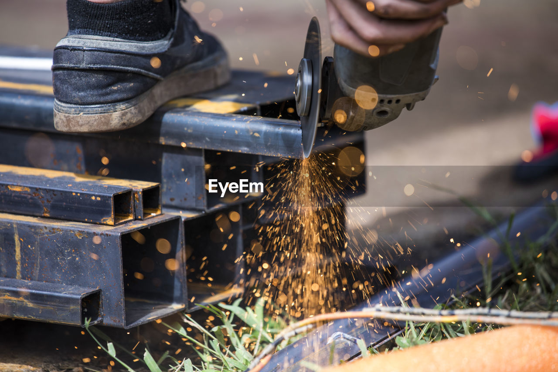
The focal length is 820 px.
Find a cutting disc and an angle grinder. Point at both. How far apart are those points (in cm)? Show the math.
Cutting disc: pixel (309, 87), depth ≈ 73.4 cm
Angle grinder: pixel (360, 85), depth ≈ 69.0 cm
Difference in the image plane ≈ 4.2 cm
Depth difference = 73.4 - 69.0 = 4.4 cm
Distance = √(difference in the image plane² + depth difference²) = √(4.2² + 4.4²) = 6.1 cm
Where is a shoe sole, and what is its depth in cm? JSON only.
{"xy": [143, 101], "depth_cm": 82.1}
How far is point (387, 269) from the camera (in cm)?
90.3
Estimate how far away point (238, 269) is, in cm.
86.2
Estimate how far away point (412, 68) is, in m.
0.679
